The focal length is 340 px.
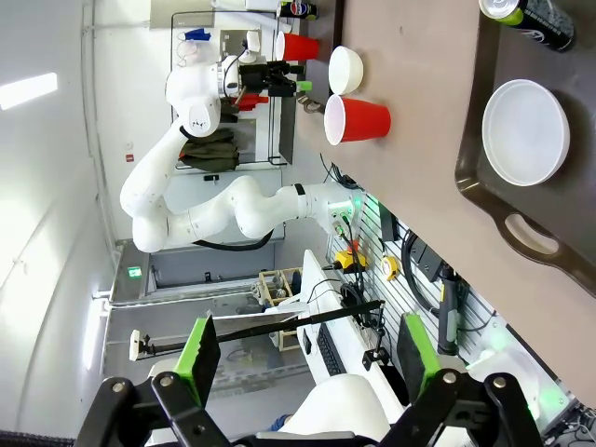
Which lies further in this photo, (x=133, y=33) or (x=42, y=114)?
(x=133, y=33)

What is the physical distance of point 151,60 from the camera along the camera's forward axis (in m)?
3.283

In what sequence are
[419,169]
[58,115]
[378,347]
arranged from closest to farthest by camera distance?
[419,169] → [378,347] → [58,115]

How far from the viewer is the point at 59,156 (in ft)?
8.799

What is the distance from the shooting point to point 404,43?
52.6cm

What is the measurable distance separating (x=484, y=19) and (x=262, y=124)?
3.975 m

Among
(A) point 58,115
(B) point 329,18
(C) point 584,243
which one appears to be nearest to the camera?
(C) point 584,243

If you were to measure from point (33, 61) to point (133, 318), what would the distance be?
2.927 m

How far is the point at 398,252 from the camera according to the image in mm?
907

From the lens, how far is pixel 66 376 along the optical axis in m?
2.371

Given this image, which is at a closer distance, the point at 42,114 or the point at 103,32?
the point at 42,114

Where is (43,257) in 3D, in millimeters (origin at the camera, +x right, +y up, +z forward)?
(-2264, -233, 2331)

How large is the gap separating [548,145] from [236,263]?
4645 millimetres

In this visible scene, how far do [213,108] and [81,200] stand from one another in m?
3.351

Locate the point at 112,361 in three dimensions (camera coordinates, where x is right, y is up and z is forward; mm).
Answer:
(-1967, -1354, 2925)

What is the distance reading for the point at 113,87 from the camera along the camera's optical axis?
10.898 ft

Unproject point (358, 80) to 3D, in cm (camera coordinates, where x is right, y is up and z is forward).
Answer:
(12.3, 32.7, 67.9)

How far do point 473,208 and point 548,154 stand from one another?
0.153 metres

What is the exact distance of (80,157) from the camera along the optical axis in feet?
10.416

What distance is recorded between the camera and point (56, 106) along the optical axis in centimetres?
254.5

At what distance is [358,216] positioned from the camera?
43.26 inches

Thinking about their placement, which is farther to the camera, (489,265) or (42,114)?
(42,114)

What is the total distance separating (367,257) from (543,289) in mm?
758
